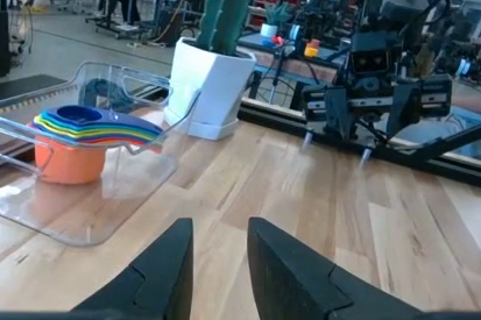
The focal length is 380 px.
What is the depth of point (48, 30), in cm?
505.9
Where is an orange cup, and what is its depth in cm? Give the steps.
Location: (75, 166)
Opposite edges: (35, 157), (101, 170)
Apparent size = √((101 - 35)² + (170 - 157)²) = 67 px
True size ≈ 7.3 cm
Depth = focal length × true size / apparent size = 380 × 7.3 / 67 = 41.4 cm
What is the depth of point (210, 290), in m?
0.32
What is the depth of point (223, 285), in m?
0.33
